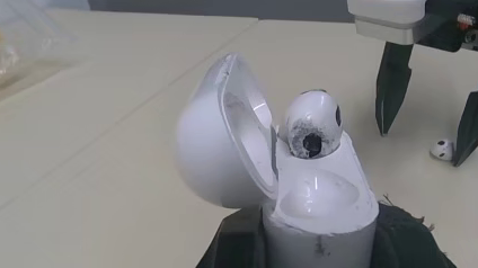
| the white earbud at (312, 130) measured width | 1.1 centimetres |
